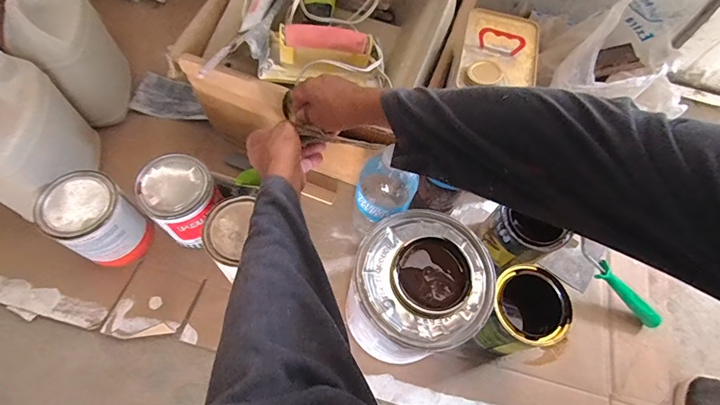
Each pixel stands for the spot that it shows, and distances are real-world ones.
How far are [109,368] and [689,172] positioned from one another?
0.710 m

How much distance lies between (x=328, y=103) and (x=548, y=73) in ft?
1.671

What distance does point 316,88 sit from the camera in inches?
19.35

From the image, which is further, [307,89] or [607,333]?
[607,333]

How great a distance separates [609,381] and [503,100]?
53.4cm

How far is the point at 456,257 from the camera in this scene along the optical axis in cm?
46.8

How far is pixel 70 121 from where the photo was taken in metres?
0.669

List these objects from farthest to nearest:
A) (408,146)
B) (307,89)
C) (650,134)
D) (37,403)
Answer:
(37,403)
(307,89)
(408,146)
(650,134)

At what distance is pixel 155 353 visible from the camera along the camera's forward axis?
0.591 m

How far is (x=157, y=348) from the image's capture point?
0.593 m

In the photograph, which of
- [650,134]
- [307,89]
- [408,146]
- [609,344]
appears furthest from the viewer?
[609,344]

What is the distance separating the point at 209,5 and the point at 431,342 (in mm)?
590

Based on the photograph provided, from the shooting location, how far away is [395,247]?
470mm

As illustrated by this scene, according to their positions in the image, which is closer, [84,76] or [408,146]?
[408,146]

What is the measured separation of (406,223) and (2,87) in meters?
0.573

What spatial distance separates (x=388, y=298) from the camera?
0.444 metres

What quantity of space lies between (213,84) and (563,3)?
2.553ft

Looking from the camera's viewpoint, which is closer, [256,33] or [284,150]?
[284,150]

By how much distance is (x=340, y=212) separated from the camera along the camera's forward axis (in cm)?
71.4

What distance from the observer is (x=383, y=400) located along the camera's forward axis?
582 mm

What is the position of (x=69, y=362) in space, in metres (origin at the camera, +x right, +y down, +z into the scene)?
(-0.425, 0.234, 0.578)

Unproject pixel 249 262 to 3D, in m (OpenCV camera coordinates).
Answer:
(-0.097, 0.053, 0.349)

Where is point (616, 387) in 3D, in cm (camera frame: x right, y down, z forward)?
(40.4, 29.1, 62.3)
